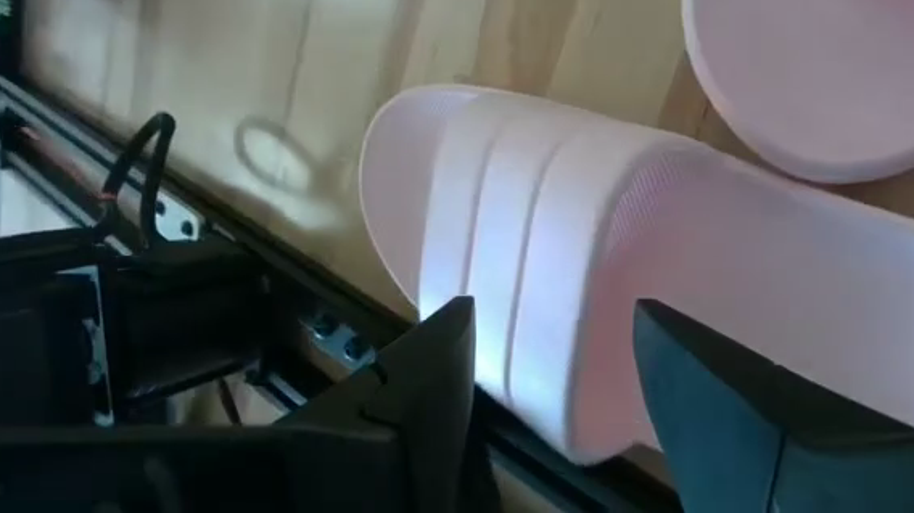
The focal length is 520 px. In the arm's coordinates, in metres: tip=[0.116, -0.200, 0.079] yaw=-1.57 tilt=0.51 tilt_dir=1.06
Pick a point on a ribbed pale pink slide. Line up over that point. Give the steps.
Ribbed pale pink slide: pixel (895, 322)
Going straight down, the gripper lands at: (643, 259)
Offset right in the picture ≈ 0.071 m
Offset up in the picture ≈ -0.009 m
Picture right, in the arm's axes = (cos(yaw), sin(yaw)) = (cos(-1.57), sin(-1.57)) = (0.001, -1.000)
Picture up, in the arm's axes = (-sin(yaw), cos(yaw)) = (1.000, 0.001)
Move = offset right × picture right + offset up × picture up = 0.071 × (0.001, -1.000) + (-0.009) × (1.000, 0.001) = (-0.009, -0.071) m
Target = tip + move = (0.116, -0.200) + (-0.009, -0.071) = (0.107, -0.271) m
Distance to move = √((-0.009)² + (-0.071)²) = 0.072 m
Lined up before the move (within 0.02 m)? 0.072 ≥ 0.02, so no
